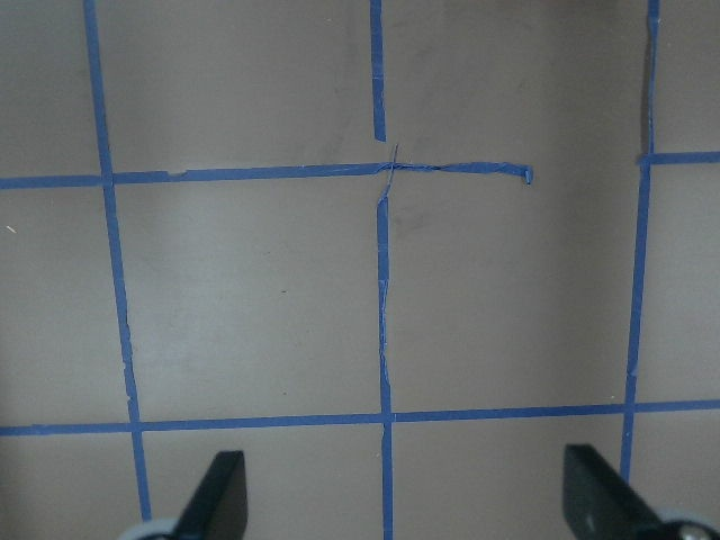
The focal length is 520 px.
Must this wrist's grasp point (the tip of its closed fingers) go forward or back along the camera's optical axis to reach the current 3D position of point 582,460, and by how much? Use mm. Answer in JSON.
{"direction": "back", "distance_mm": 26}

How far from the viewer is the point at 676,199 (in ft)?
1.56

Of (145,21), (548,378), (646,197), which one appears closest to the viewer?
(145,21)

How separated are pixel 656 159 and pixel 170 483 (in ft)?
1.83

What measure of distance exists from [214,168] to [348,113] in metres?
0.13

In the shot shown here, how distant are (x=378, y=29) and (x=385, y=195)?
5.54 inches

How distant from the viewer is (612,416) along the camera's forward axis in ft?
1.69

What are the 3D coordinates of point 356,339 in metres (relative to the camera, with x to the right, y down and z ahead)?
(-0.005, 0.064, 0.498)

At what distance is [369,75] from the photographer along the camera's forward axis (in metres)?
0.45

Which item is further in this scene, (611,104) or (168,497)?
(168,497)

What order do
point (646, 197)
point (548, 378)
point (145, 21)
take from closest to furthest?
point (145, 21) < point (646, 197) < point (548, 378)

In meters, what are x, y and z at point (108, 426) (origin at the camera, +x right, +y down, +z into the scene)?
(-0.248, 0.152, 0.512)

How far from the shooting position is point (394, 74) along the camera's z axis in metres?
0.45

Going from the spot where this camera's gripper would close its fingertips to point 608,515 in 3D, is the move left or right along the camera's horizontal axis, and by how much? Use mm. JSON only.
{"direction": "right", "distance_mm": 44}

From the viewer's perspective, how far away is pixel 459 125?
0.46 meters

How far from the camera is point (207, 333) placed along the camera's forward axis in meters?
0.49

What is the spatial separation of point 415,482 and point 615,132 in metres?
0.38

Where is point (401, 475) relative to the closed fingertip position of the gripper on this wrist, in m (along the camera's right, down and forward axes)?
(0.028, 0.146, 0.364)

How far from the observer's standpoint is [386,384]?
0.51 m

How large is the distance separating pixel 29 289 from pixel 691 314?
62.4cm

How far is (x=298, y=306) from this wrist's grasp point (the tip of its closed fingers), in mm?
339

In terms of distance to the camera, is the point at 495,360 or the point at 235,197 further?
the point at 495,360

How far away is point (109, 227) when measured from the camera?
47.6 cm

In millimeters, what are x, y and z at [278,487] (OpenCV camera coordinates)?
(-83, 217, 525)

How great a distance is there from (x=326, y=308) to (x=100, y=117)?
0.26m

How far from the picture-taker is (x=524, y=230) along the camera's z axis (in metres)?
0.48

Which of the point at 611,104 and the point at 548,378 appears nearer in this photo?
the point at 611,104
